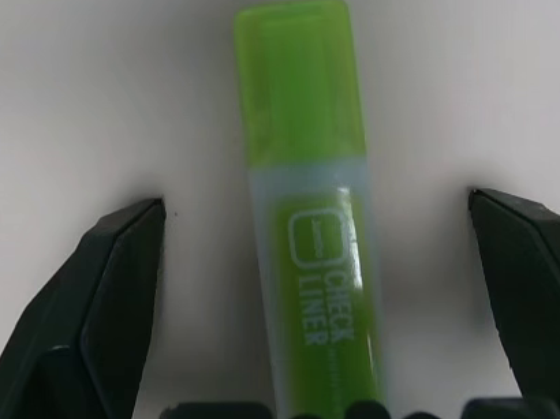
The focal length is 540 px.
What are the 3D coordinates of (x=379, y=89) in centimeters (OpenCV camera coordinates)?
(2.3, -2.8, 12.3)

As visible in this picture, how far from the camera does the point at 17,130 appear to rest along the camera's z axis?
127mm

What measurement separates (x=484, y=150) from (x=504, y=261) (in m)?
0.029

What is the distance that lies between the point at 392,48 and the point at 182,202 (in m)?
0.060

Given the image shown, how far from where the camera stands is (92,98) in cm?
12.6

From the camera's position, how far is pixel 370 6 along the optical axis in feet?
0.404

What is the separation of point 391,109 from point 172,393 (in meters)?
0.085

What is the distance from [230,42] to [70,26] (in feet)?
0.126

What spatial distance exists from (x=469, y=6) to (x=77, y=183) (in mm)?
100

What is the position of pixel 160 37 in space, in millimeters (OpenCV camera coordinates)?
(-28, -41, 125)

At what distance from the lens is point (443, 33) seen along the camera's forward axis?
12.2 centimetres

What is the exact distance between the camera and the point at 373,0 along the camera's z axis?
4.84 inches

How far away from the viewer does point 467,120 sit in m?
0.122

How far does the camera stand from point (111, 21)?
0.125 metres

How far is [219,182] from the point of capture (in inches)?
4.98

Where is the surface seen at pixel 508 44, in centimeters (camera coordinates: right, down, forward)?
(5.2, -3.8, 12.2)

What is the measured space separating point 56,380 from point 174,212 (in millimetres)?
55

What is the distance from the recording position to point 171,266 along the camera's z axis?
0.421ft
